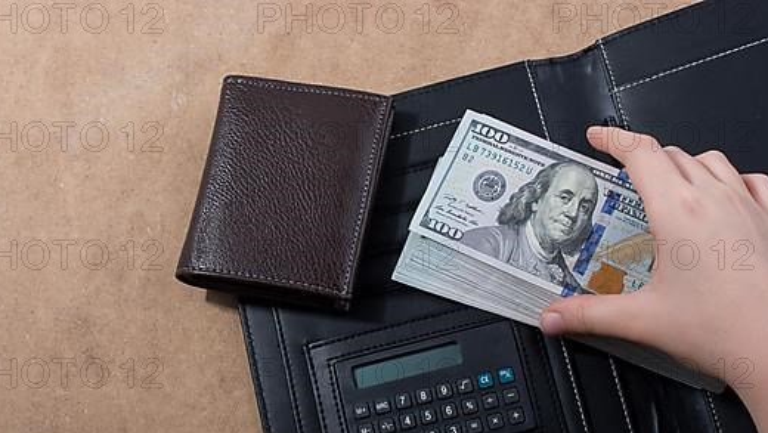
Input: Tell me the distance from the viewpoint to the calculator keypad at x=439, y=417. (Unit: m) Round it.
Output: 0.71 meters
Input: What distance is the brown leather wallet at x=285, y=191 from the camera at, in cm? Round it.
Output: 72 centimeters
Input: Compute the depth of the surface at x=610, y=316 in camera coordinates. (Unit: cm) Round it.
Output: 69 centimeters
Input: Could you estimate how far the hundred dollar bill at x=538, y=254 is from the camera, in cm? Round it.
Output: 73 centimeters
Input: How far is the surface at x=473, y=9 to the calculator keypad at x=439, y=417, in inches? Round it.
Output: 9 inches
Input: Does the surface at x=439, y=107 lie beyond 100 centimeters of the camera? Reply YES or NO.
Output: NO
